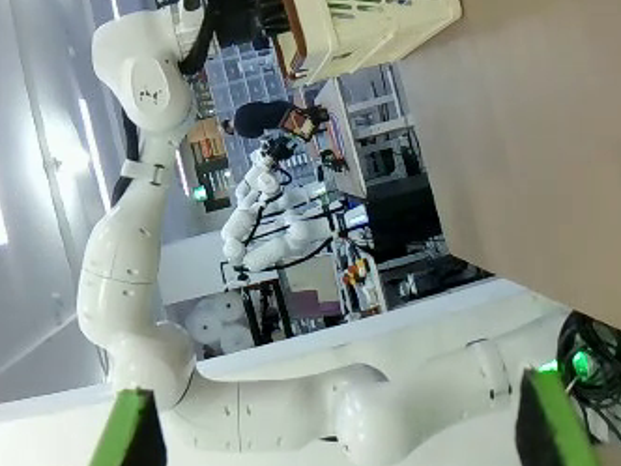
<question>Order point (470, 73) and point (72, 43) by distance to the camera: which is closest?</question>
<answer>point (470, 73)</answer>
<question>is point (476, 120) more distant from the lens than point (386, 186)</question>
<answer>No.</answer>
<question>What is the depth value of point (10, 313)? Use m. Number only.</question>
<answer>3.22</answer>
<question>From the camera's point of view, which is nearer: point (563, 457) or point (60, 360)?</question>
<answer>point (563, 457)</answer>
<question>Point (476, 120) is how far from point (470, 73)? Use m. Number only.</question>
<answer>0.06</answer>
